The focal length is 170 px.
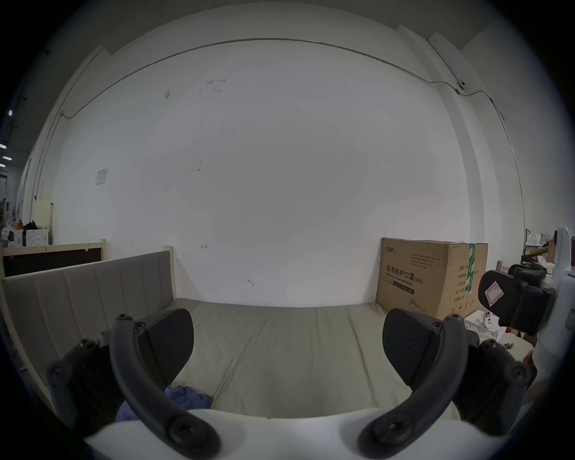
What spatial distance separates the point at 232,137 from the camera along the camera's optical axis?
110.8cm

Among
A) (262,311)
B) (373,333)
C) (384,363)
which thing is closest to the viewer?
(384,363)

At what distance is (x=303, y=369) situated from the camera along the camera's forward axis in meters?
0.512

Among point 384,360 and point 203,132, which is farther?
point 203,132

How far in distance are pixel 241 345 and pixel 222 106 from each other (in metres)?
1.650

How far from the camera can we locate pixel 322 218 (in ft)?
3.785

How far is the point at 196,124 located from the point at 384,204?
5.357ft

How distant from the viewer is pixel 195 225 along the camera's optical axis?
43.17 inches

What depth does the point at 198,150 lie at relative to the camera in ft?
3.568

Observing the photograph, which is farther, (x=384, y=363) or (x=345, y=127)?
(x=345, y=127)

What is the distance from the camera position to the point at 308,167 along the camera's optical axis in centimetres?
114.4

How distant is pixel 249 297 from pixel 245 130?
1.229 m

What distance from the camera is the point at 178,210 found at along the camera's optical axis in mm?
1085

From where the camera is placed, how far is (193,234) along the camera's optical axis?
1.096 metres

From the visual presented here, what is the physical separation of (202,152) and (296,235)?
3.056 feet

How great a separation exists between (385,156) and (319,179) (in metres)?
0.624

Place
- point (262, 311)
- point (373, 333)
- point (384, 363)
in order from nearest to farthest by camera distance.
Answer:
1. point (384, 363)
2. point (373, 333)
3. point (262, 311)

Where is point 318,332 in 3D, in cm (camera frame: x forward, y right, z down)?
(79.4, 16.2, 54.0)

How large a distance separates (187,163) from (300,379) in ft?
4.777

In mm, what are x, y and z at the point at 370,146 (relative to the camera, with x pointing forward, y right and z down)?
(1151, 661, -673)

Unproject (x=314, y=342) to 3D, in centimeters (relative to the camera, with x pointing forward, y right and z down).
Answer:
(69.8, 12.6, 53.7)

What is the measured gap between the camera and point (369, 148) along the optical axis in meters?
1.152

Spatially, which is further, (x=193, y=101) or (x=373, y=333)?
(x=193, y=101)
